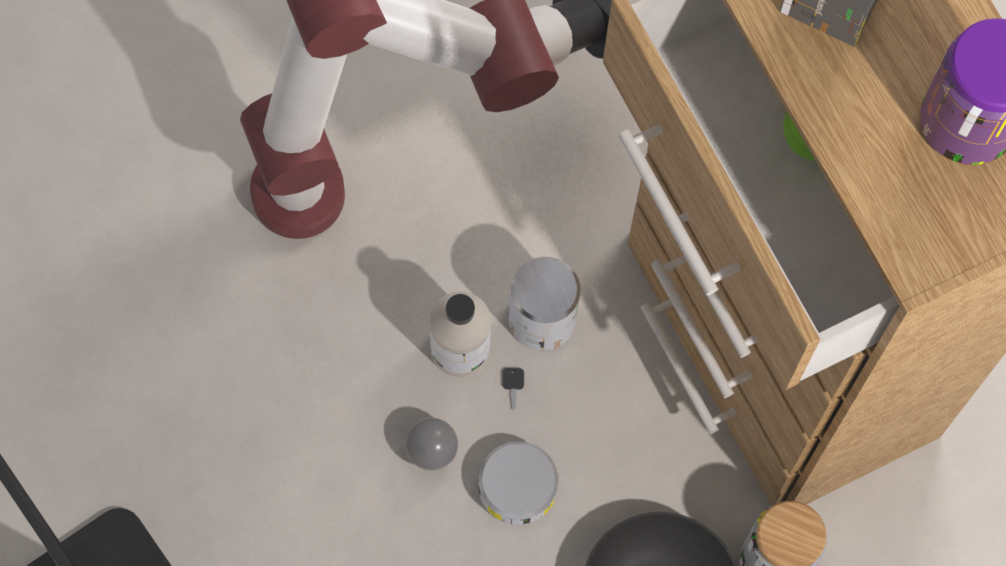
From the camera, how far is the key at (513, 382)? (Unit: metres) Number only.
Answer: 2.61
Find the depth of the jar at (785, 537). (Unit: metres) Number only.
Answer: 2.43
What's the z-distance of the spot at (435, 304) from the camera? (Unit: metres) Number only.
Answer: 2.53
Guess how far the can at (544, 303) is from the lens. (Unit: metres) Number only.
Answer: 2.53
How far into the scene is the bottle at (460, 334), counting from the camera? (Unit: metres) Number only.
Answer: 2.50
